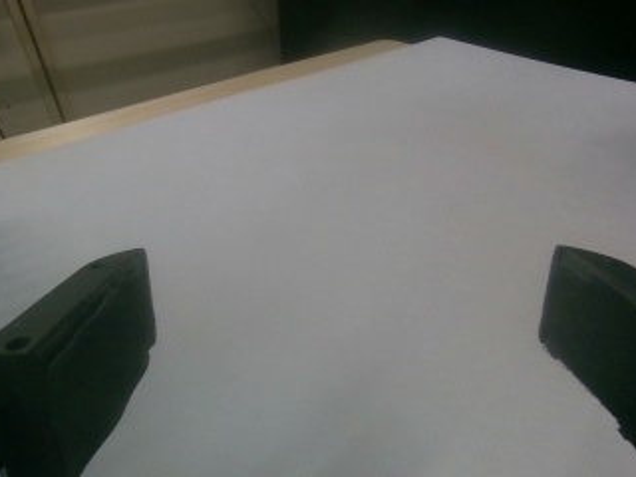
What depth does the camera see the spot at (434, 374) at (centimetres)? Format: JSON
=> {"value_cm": 20.0}
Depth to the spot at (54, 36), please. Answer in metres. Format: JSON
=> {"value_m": 1.239}
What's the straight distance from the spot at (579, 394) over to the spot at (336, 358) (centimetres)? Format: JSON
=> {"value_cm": 10.9}
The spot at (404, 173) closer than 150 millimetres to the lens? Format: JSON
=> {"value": false}
